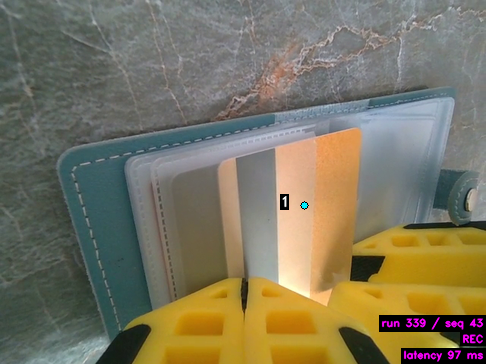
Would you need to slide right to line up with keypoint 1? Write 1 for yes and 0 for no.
1
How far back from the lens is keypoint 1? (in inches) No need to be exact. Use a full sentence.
The picture puts keypoint 1 at a depth of 4in.
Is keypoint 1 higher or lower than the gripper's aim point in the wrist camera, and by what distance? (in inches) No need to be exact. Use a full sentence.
In the wrist camera image, the vertical offset of keypoint 1 from the gripper's pointing line is 1in up.
